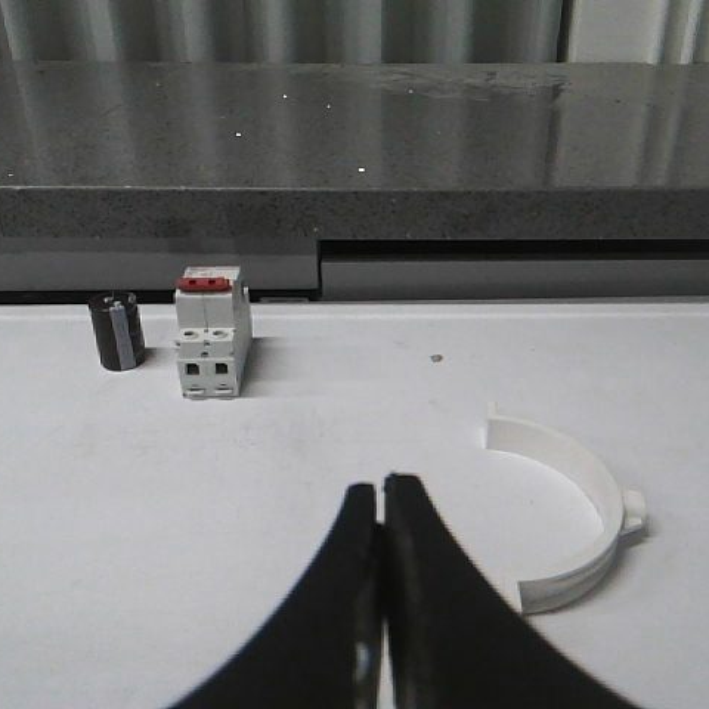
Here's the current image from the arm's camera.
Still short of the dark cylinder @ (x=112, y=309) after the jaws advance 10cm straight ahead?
yes
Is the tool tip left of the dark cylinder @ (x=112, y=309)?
no
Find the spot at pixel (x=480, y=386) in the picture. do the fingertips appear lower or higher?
lower
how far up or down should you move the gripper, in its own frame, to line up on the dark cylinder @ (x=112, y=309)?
down 7.8cm
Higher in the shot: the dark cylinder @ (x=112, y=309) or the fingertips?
the dark cylinder @ (x=112, y=309)
